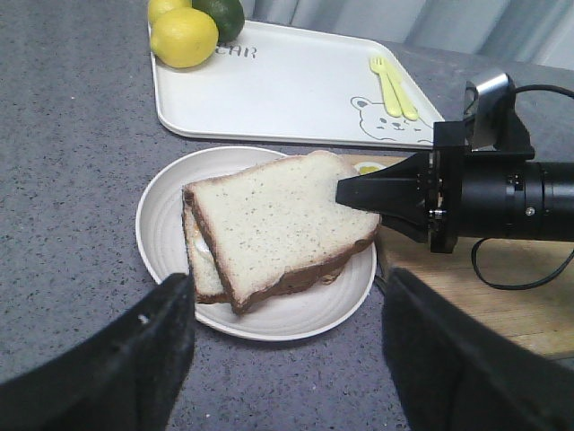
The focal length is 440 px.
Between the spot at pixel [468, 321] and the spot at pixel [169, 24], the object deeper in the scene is the spot at pixel [169, 24].
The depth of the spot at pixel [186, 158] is 38.4 cm.
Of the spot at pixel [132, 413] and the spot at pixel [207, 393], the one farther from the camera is the spot at pixel [207, 393].
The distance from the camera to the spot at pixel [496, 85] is 31.4 cm.
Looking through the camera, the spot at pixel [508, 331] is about 36.2 cm away.
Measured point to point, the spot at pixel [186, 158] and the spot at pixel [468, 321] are 32.7 cm apart.
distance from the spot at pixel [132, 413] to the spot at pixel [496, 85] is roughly 31.5 cm
